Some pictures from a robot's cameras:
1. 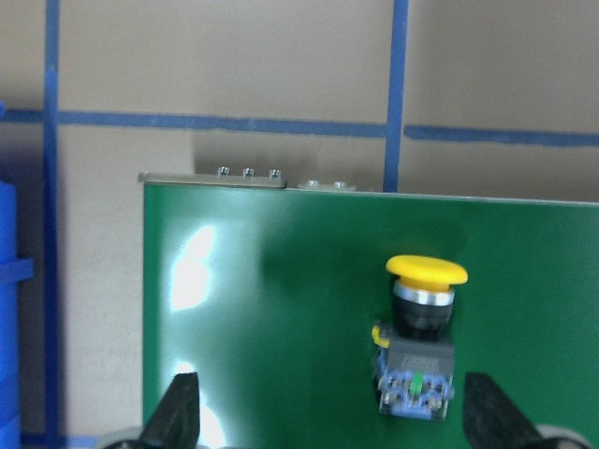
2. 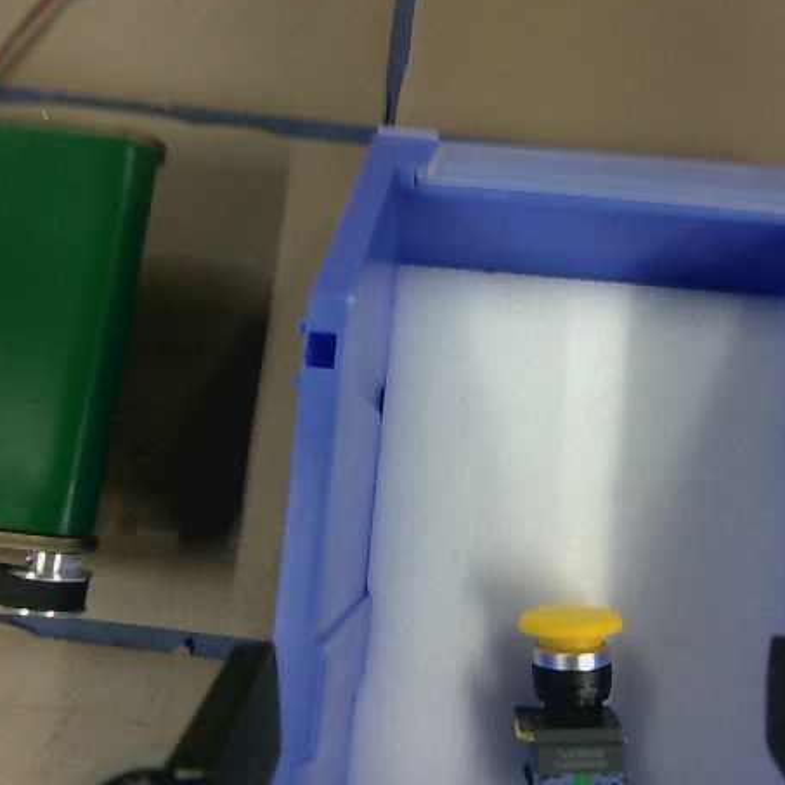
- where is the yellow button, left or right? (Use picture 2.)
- right
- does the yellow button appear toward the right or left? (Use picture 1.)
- right
